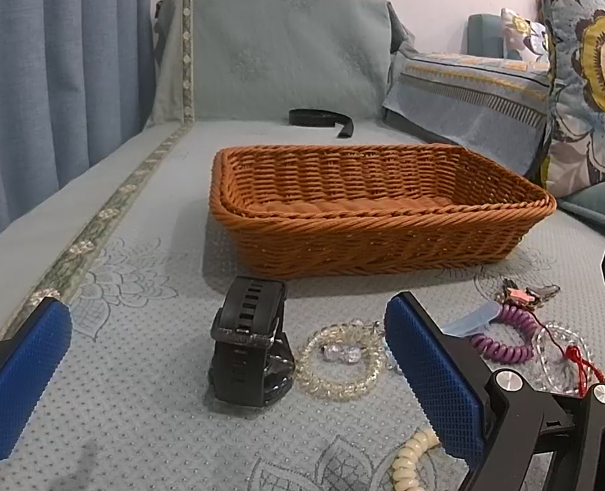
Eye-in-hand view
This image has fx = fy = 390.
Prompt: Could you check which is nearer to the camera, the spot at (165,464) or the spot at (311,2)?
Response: The spot at (165,464).

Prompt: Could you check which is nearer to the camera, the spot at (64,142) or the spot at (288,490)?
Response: The spot at (288,490).

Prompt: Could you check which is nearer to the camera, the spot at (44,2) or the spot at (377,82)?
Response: The spot at (44,2).

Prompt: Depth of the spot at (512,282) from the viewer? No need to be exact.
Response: 12 in.

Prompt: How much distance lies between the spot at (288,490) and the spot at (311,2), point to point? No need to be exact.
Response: 52 in.

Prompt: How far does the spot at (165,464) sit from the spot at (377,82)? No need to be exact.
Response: 49 in.

